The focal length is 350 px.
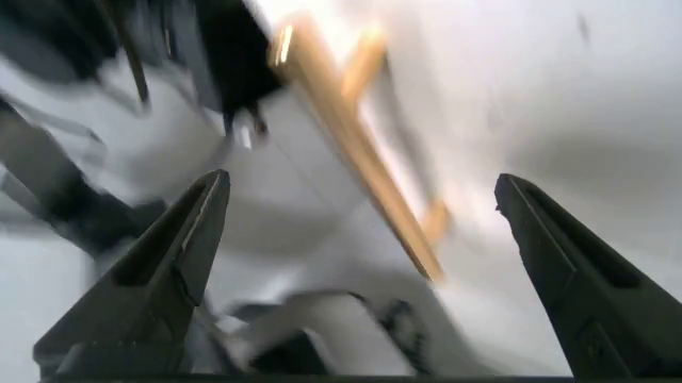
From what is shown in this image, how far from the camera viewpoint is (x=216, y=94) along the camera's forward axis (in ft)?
0.538

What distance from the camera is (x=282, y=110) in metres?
0.728

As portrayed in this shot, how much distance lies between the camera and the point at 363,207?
976 mm
